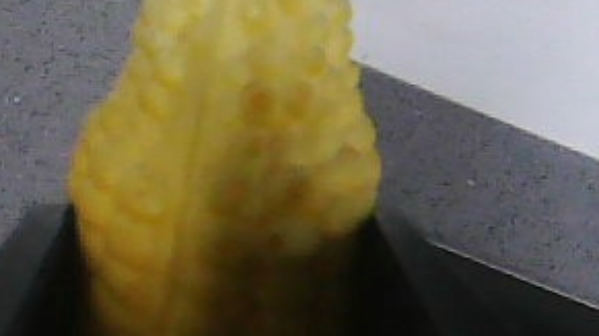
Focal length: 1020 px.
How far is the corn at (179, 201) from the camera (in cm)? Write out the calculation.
Physical span ≈ 3.2 cm
Edge pixels: (74, 198), (372, 207)
Span in pixels = √((372 − 74)² + (207 − 198)²) = 298 px
Depth = focal length × physical span / span in pixels = 1020 × 3.2 / 298 = 11.0 cm
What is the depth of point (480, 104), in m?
0.614
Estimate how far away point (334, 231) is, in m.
0.106
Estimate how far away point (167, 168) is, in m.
0.101
